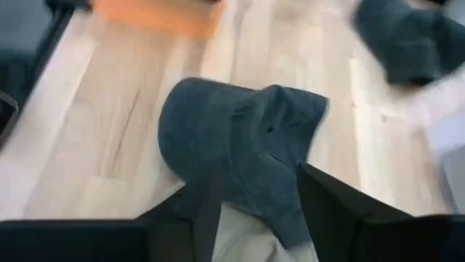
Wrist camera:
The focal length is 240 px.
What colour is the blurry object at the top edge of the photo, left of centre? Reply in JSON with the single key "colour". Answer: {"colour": "orange"}
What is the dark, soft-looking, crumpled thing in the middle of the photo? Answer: It looks like a piece of dark fabric, though it's not clear exactly what kind of item it is.
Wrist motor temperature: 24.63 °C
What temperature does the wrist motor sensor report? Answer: The wrist motor sensor reports 24.63 °C.
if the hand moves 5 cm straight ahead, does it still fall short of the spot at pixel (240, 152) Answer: Yes
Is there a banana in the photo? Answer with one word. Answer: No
